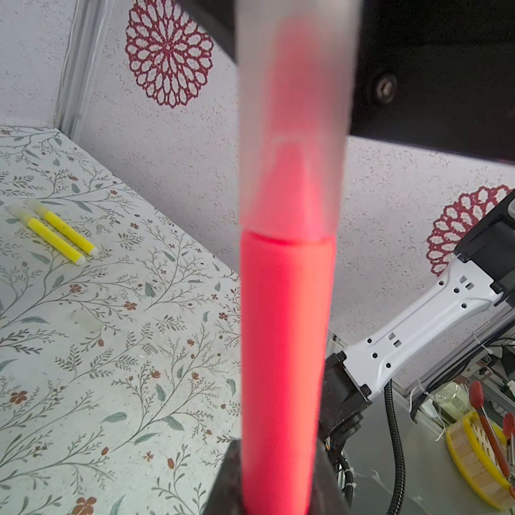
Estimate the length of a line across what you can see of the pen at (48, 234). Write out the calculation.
Actual size ~ 14.6 cm
Edges: (10, 205), (85, 263)
Size in the image = sqrt((85 - 10)**2 + (263 - 205)**2) = 95 px
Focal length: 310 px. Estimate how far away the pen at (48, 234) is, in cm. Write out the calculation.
Distance = focal length * actual size / size in the image = 310 * 14.6 / 95 = 47.6 cm
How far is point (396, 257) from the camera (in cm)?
64.8
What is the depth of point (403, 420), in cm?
65.4
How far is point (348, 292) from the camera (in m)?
0.71
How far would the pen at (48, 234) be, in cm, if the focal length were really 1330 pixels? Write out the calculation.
Distance = focal length * actual size / size in the image = 1330 * 14.6 / 95 = 204.4 cm
